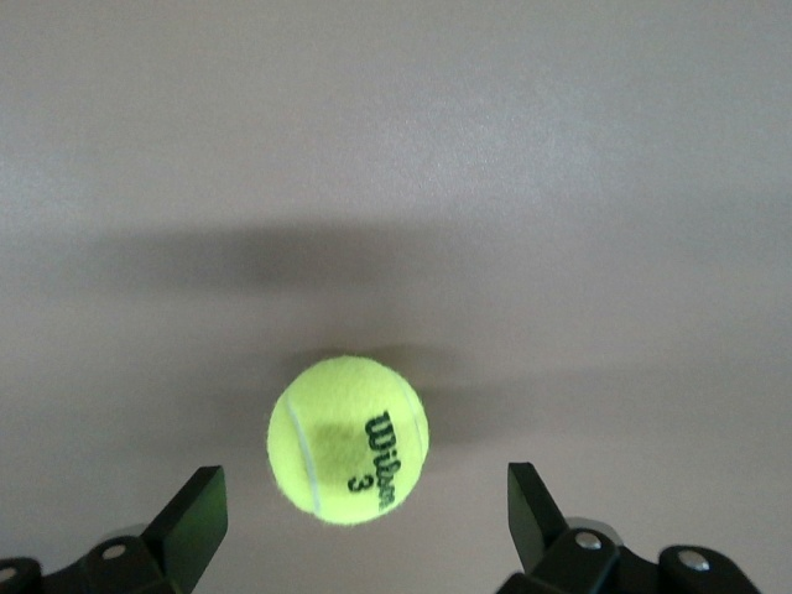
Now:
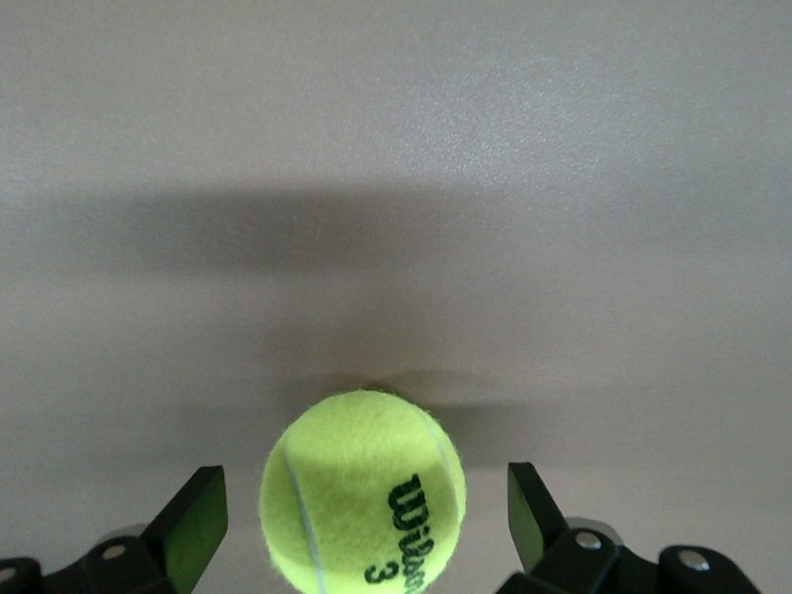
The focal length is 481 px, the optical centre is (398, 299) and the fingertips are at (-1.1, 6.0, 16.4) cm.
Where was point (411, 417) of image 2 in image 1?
[384, 372]
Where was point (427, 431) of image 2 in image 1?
[396, 383]
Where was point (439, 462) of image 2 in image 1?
[405, 403]
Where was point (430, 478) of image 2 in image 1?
[397, 414]
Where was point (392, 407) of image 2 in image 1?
[370, 366]
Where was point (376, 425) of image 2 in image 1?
[356, 376]
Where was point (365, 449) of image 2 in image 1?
[348, 393]
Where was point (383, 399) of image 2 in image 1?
[362, 360]
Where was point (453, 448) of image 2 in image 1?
[418, 398]
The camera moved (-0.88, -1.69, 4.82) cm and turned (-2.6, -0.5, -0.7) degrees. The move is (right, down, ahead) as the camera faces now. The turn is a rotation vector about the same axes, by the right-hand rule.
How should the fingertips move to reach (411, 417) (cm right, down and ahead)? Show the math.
Same point in image 1: (384, 372)
Lens distortion: small
Corrected for the turn = (384, 372) rotated by (2.6, 0.5, 0.7) degrees = (388, 350)
Disparity in y = 350 - 417 = -67 px
Pixels from centre = 350 - 299 = 51 px
Depth = (focal length · move down - pixels from centre · move ahead) / disparity = (481 · (-1.69) - 51 · 4.82) / (-67) = (-812.89 - 245.82) / (-67) = -1058.71 / (-67) = 15.8 cm
Right of the camera = (x - centre x) · depth / focal length = (411 - 398) · 15.8 / 481 = 0.4 cm
Down from the camera = (y - centre y) · depth / focal length = (417 - 299) · 15.8 / 481 = 3.9 cm
From the fingertips = (right, down, depth) - fingertips = (0.4, 3.9, 15.8) - (-1.1, 6.0, 16.4) = (1.5, -2.1, -0.6) cm
Between the fingers? no
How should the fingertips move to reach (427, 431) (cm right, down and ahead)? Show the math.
Same point in image 1: (396, 383)
Lens distortion: small
Corrected for the turn = (396, 383) rotated by (2.6, 0.5, 0.7) degrees = (399, 361)
Disparity in y = 361 - 431 = -70 px
Pixels from centre = 361 - 299 = 62 px
Depth = (focal length · move down - pixels from centre · move ahead) / disparity = (481 · (-1.69) - 62 · 4.82) / (-70) = (-812.89 - 298.84) / (-70) = -1111.73 / (-70) = 15.9 cm
Right of the camera = (x - centre x) · depth / focal length = (427 - 398) · 15.9 / 481 = 1.0 cm
Down from the camera = (y - centre y) · depth / focal length = (431 - 299) · 15.9 / 481 = 4.4 cm
From the fingertips = (right, down, depth) - fingertips = (1.0, 4.4, 15.9) - (-1.1, 6.0, 16.4) = (2.1, -1.6, -0.5) cm
Between the fingers? maybe
